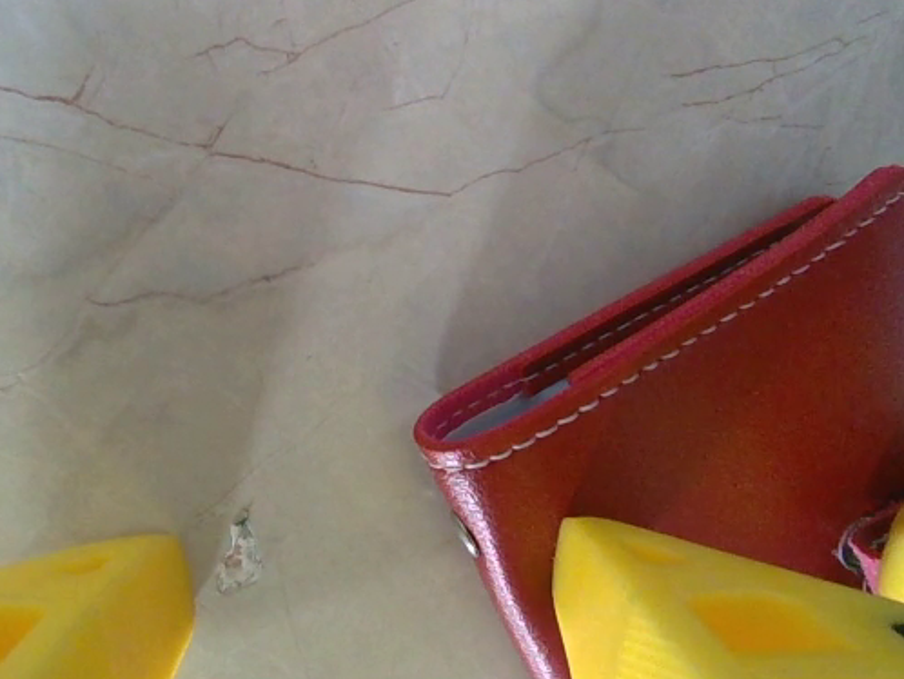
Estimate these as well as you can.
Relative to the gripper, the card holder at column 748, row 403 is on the right.
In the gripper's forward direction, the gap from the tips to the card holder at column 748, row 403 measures 0.9 cm.
